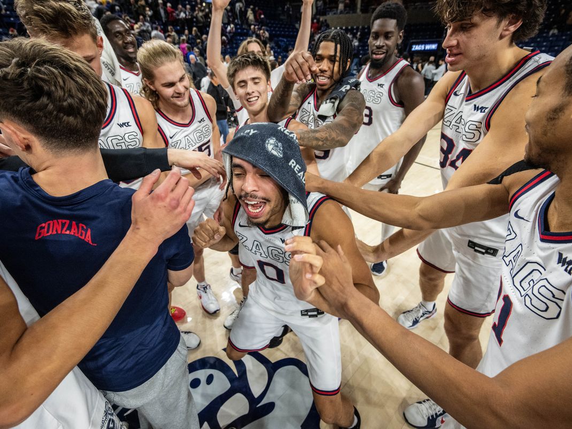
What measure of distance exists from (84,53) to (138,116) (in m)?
0.54

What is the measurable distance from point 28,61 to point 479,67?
247cm

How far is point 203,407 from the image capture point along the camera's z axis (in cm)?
234

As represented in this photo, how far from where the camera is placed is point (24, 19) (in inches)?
80.5

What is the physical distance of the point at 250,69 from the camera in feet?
9.25

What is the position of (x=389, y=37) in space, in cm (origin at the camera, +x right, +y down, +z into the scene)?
(126, -217, 359)

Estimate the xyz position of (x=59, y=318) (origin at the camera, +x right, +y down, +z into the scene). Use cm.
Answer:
(-65, 30, 81)

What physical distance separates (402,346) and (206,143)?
2848 mm

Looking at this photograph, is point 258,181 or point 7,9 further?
point 7,9

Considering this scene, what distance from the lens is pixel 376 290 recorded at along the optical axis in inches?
68.9

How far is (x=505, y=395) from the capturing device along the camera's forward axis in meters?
0.88

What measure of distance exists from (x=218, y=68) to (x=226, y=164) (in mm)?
2056

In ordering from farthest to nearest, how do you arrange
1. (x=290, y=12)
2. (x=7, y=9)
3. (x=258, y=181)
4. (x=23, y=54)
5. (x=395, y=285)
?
(x=290, y=12) > (x=7, y=9) > (x=395, y=285) > (x=258, y=181) > (x=23, y=54)

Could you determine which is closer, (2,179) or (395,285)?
(2,179)

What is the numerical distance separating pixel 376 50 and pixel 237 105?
1857 millimetres

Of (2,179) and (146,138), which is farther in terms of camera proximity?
(146,138)

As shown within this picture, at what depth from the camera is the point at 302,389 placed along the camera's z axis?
8.09 ft

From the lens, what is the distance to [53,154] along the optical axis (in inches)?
44.2

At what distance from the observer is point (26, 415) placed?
0.77 meters

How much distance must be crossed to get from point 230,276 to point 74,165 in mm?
2721

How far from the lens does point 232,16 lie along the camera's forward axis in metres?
16.8

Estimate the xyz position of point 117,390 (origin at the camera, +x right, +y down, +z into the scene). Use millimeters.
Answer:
(-864, 903, 1465)

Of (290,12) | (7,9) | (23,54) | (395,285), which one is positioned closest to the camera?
(23,54)
